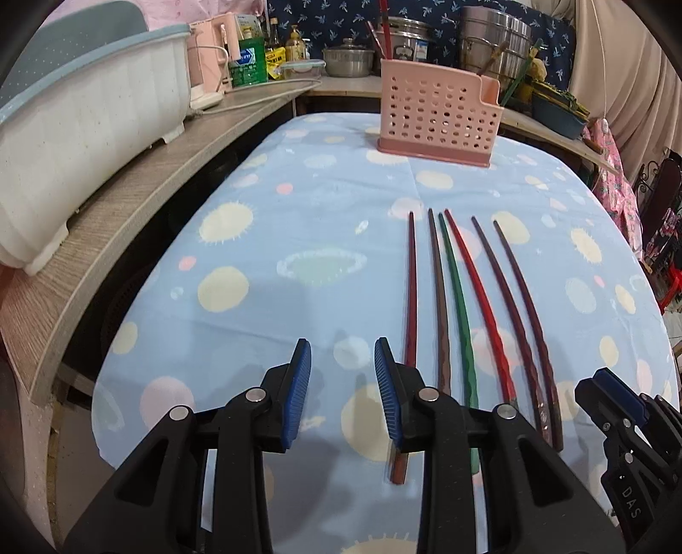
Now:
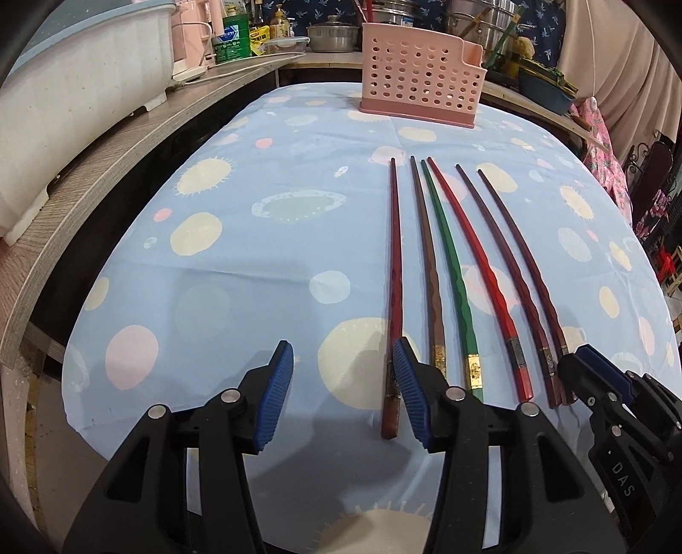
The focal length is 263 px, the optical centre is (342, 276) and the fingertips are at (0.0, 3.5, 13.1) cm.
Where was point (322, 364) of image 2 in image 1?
[344, 423]
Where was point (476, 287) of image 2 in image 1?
[483, 350]
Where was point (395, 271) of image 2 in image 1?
[411, 338]
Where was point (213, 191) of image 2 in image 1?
[236, 242]
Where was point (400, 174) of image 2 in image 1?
[418, 230]
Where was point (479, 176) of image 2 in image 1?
[494, 228]
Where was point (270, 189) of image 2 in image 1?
[293, 245]
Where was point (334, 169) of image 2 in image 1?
[355, 224]
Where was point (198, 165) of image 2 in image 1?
[220, 209]
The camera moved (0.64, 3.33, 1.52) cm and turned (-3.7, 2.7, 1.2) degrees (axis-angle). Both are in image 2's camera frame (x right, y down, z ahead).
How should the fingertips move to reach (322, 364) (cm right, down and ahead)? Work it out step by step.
In image 1: (344, 423)
Lens distortion: too large to triangulate
Depth ≈ 12.8 cm
Right of the camera ≈ -1.0 cm
Down from the camera ≈ 4.5 cm
Offset = (right, down, depth) − fingertips = (-1.0, 4.5, 12.8) − (0.0, 3.5, 13.1) = (-1.0, 1.0, -0.3) cm
Is that point where the fingertips would close? yes
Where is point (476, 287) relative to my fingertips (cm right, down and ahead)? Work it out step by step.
In image 1: (483, 350)
Lens distortion: too large to triangulate
Depth ≈ 15.5 cm
Right of the camera ≈ 8.8 cm
Down from the camera ≈ 0.7 cm
Offset = (right, down, depth) − fingertips = (8.8, 0.7, 15.5) − (0.0, 3.5, 13.1) = (8.8, -2.8, 2.4) cm
Is that point where the fingertips would close? no
